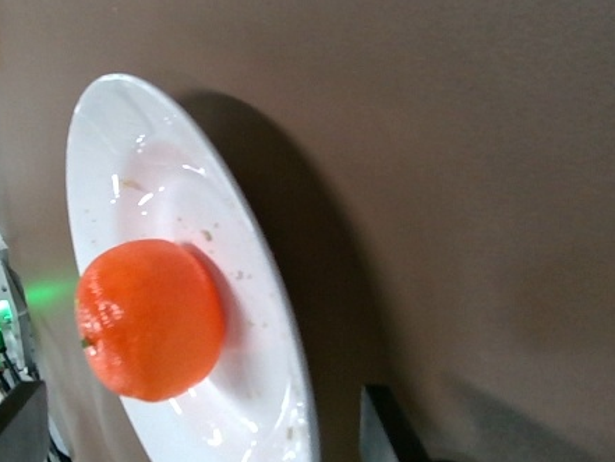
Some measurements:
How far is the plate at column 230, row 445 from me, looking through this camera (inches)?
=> 9.7
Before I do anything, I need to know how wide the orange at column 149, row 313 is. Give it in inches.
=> 2.4
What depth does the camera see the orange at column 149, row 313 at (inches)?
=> 8.5
